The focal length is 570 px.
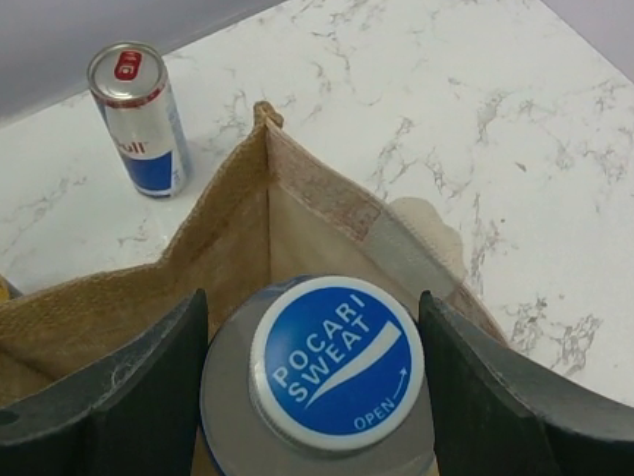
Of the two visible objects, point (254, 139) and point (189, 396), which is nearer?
point (189, 396)

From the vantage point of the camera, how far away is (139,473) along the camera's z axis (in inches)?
3.54

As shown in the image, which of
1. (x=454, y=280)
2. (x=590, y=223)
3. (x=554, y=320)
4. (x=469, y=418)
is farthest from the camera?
(x=590, y=223)

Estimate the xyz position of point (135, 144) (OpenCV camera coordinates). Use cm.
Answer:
(-13.0, -6.7, 41.1)

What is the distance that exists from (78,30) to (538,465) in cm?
58.4

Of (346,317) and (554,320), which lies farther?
(554,320)

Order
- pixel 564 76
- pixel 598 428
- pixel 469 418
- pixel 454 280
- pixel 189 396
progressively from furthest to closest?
1. pixel 564 76
2. pixel 454 280
3. pixel 189 396
4. pixel 469 418
5. pixel 598 428

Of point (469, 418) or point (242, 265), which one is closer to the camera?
point (469, 418)

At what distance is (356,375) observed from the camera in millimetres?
99

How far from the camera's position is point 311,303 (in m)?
0.105

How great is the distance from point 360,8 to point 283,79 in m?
0.129

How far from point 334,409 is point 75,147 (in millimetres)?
477

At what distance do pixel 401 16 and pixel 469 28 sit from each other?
0.072m

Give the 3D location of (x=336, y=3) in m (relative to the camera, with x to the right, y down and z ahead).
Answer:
(0.020, -0.247, 0.601)

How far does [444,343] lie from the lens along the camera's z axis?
119 mm

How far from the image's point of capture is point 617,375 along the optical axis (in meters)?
0.444

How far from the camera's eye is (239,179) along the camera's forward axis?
0.707 ft

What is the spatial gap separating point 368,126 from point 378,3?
0.533 feet

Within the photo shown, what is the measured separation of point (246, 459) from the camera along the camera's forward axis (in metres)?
0.122

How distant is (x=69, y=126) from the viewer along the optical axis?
0.516 m

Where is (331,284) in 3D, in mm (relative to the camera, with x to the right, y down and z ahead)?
(3, 9, 107)

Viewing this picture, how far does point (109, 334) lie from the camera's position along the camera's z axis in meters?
0.226

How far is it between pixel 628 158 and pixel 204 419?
529 millimetres
